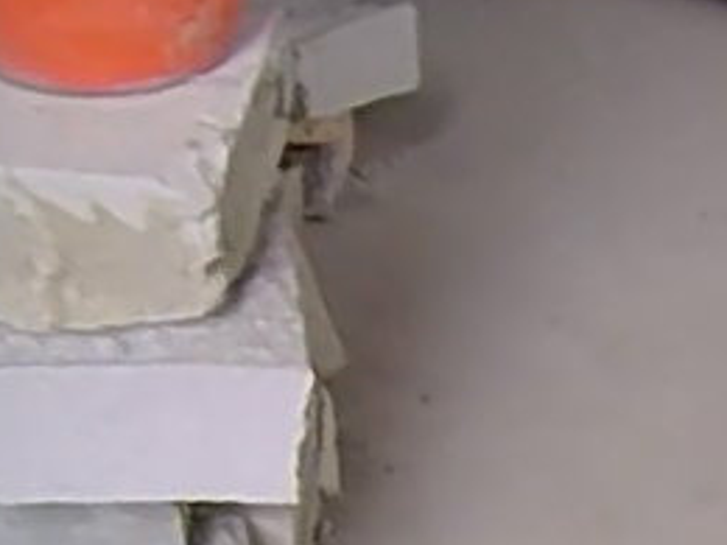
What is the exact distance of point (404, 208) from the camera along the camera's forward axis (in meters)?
1.800

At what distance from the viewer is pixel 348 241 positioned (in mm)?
1686

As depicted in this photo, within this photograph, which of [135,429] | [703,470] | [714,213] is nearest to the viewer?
[135,429]

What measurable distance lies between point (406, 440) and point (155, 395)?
0.472m

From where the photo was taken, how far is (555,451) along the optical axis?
1391mm

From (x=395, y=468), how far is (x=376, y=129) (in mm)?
625

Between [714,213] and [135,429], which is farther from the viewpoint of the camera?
[714,213]

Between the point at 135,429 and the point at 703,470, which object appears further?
the point at 703,470

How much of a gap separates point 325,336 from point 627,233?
16.57 inches

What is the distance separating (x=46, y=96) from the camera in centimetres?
94.4

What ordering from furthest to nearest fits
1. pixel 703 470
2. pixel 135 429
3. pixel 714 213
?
pixel 714 213, pixel 703 470, pixel 135 429

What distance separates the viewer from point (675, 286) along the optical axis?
167.4cm

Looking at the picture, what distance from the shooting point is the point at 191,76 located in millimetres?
956

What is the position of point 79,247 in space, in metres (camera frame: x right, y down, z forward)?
(-0.153, -0.013, 0.901)

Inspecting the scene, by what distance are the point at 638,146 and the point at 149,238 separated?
1.178 m

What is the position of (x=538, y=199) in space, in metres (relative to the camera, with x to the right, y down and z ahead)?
(0.200, -0.083, 1.873)

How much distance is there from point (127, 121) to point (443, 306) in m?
0.701

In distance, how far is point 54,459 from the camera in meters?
0.935

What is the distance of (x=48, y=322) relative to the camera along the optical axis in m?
0.926

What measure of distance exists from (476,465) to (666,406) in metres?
0.204

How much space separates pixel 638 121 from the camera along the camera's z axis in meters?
2.026

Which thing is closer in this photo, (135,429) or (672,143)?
(135,429)

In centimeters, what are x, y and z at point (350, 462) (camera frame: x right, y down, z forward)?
(-1.0, 15.4, 132.8)
